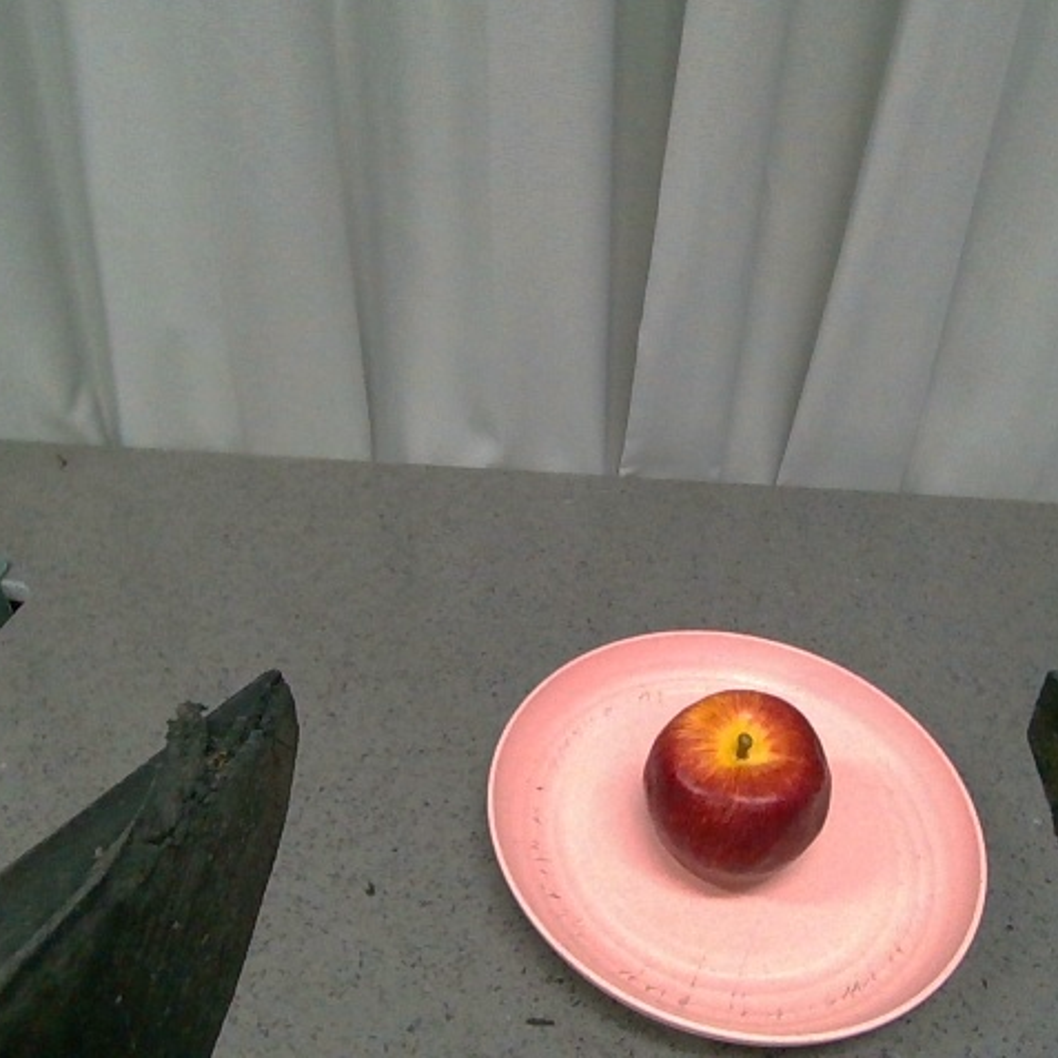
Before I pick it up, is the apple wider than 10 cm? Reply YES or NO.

NO

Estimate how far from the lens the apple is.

36.7 cm

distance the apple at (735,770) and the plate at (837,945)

9.1 cm

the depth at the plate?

37.6 cm

